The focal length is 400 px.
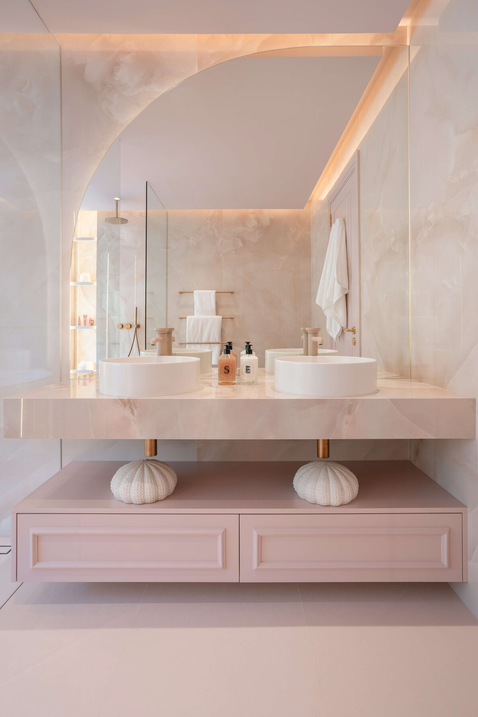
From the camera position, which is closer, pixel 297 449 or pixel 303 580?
pixel 303 580

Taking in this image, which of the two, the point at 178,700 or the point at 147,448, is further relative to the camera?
the point at 147,448

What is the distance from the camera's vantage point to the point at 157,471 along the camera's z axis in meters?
1.69

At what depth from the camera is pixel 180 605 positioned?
1.61 m

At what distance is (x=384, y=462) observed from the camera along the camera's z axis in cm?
213

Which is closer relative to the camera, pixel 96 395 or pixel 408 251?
pixel 96 395

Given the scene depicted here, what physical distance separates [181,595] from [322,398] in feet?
3.35

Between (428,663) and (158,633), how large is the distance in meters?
0.92

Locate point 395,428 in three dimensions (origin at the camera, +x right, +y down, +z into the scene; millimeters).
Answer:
(592, 266, 1511)

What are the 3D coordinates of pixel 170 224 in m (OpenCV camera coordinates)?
(-0.35, -0.68, 2.04)

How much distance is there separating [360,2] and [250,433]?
197cm

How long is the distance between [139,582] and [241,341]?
122 cm

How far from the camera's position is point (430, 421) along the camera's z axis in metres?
1.51

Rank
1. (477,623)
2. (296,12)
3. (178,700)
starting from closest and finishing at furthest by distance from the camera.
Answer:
1. (178,700)
2. (477,623)
3. (296,12)

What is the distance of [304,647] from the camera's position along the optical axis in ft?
4.50

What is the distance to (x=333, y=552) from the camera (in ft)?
5.15

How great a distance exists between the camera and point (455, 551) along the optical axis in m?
1.56

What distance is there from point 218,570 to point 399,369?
1.31 meters

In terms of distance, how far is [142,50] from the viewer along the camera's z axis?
208cm

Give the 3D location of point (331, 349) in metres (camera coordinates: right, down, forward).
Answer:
(0.48, -0.05, 2.08)

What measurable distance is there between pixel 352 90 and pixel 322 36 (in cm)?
34

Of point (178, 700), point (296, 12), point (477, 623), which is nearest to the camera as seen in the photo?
point (178, 700)

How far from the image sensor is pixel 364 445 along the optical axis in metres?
2.18
